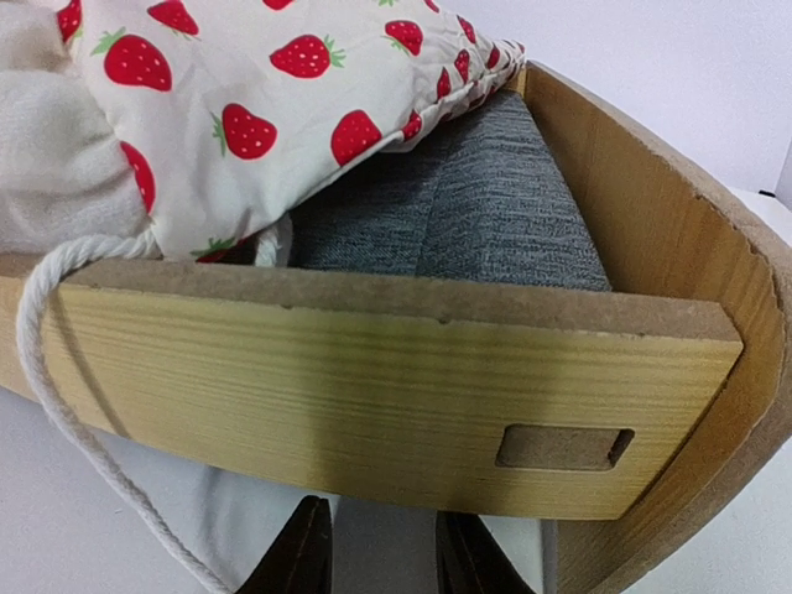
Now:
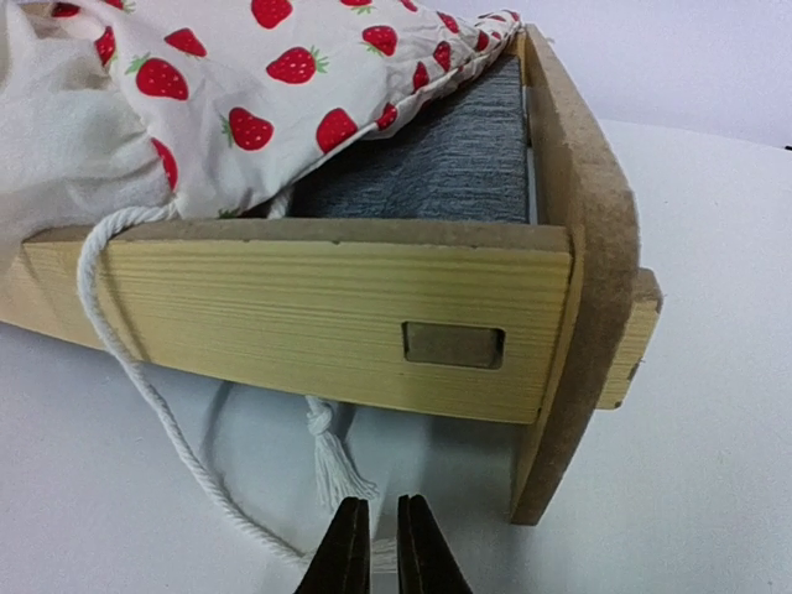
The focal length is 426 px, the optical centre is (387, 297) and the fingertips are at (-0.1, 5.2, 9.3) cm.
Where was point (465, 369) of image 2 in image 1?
[568, 472]
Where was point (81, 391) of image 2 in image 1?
[48, 450]
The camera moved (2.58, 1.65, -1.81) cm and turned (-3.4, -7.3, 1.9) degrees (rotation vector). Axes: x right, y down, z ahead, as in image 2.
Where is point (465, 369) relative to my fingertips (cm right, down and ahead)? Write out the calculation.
Same point in image 1: (568, 472)
Lens distortion: too large to triangulate
Depth by eye: about 9.1 cm
Right of the camera = (x - centre x) * depth / focal length = (465 - 387) * 9.1 / 426 = 1.7 cm
Down from the camera = (y - centre y) * depth / focal length = (369 - 297) * 9.1 / 426 = 1.5 cm
Offset = (right, down, depth) - fingertips = (1.7, 1.5, 9.1) - (-0.1, 5.2, 9.3) = (1.8, -3.7, -0.2) cm
Between the fingers? no
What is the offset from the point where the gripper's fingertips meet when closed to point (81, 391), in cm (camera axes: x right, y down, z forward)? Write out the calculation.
Same point in image 1: (48, 450)
Lens distortion: too large to triangulate
Depth by eye: about 19.3 cm
Right of the camera: about -17.2 cm
Down from the camera: about 5.3 cm
Offset = (right, down, depth) - fingertips = (-17.2, 5.3, 19.3) - (-0.1, 5.2, 9.3) = (-17.1, 0.1, 10.0) cm
Between the fingers? no
